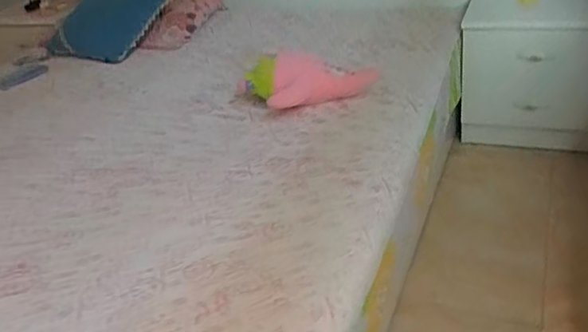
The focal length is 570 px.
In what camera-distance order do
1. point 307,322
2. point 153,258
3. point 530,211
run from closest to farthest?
point 307,322
point 153,258
point 530,211

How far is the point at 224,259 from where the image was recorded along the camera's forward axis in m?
1.144

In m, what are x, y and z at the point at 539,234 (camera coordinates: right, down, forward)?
(0.751, 0.209, 1.749)

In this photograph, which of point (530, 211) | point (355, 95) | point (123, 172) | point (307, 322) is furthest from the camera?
point (530, 211)

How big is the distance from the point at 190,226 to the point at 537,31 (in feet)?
4.304

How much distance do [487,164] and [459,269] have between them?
0.537m

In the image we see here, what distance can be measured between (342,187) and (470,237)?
2.328 feet

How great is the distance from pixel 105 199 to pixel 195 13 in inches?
56.55

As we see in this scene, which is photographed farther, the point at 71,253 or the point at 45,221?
the point at 45,221

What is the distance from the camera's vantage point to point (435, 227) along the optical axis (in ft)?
6.133

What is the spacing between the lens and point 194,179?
4.621 ft

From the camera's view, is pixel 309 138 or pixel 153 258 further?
pixel 309 138

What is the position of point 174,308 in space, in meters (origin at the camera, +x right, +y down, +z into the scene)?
(-0.217, 0.258, 1.035)

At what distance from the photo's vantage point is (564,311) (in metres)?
1.472

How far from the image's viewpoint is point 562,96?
6.400 ft

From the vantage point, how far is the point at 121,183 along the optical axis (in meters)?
1.461

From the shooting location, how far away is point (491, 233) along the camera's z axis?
1.788 meters

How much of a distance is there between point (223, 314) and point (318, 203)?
0.342 metres

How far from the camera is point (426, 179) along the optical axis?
1655mm

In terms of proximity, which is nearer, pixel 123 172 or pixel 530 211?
pixel 123 172

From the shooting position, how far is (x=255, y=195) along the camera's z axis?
4.340 feet

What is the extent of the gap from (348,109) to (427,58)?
1.507 ft

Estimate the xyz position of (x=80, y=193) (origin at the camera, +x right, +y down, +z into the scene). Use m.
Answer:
(-0.542, 0.070, 1.446)
